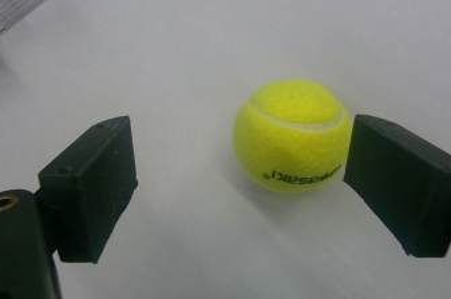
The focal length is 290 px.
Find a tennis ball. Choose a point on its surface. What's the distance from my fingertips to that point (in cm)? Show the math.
Where the fingertips would meet: pixel (243, 155), depth ~ 11.2 cm
Tennis ball: pixel (292, 122), depth ~ 14.0 cm
Forward = object depth - fingertip depth = 14.0 - 11.2 = 2.8 cm
Right of the fingertips ~ 2.6 cm
Down from the fingertips ~ -1.4 cm
Distance = sqrt(forward**2 + right**2 + down**2) = sqrt(2.8**2 + 2.6**2 + (-1.4)**2) = 4.1 cm
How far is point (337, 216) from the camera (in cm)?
17.9
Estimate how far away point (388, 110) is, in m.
0.198
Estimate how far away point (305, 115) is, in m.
0.141
